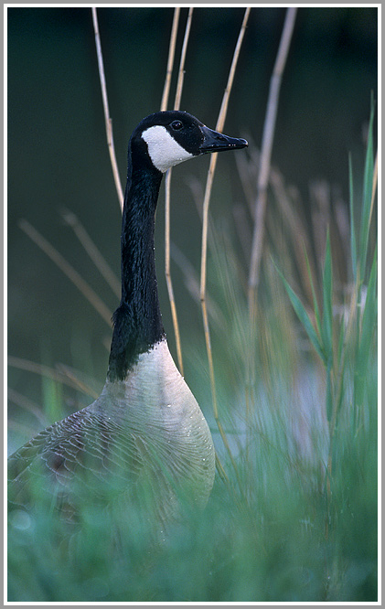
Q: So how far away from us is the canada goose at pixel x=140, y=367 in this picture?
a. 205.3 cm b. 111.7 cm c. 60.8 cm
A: b.
